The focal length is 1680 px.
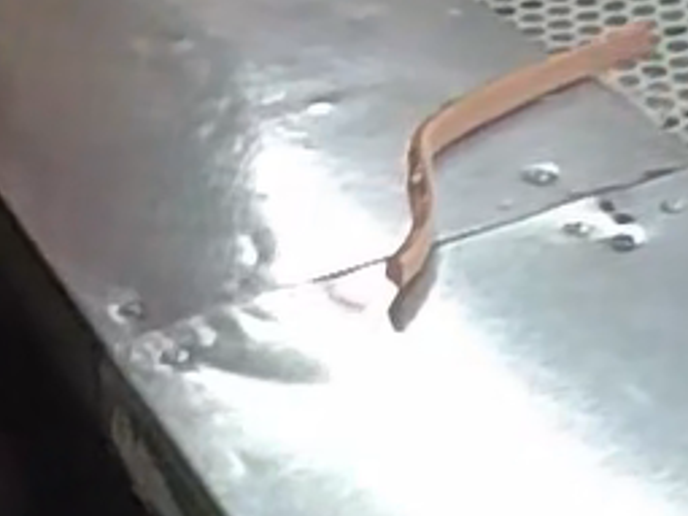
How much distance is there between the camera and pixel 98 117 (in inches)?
27.30

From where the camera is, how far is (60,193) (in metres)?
0.633

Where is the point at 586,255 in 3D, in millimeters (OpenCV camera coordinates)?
(84, -1, 578)

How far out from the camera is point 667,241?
1.922 feet

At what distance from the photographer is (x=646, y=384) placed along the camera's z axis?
0.508 m

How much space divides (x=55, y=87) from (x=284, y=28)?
102 mm

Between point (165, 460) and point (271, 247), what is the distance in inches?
4.29

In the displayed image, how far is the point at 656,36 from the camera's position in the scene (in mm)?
739

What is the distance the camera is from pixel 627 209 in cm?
59.9

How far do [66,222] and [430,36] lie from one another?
0.603 ft

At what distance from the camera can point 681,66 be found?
0.733 metres

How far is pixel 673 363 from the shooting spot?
510 millimetres

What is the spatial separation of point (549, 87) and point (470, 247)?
0.381 feet

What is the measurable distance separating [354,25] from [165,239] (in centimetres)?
16.4

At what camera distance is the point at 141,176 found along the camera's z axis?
25.29 inches

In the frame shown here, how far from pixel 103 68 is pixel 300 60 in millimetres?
87

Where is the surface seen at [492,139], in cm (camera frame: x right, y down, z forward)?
(5.6, -4.5, 63.8)

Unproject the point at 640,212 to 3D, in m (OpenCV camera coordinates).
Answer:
(0.106, -0.016, 0.597)
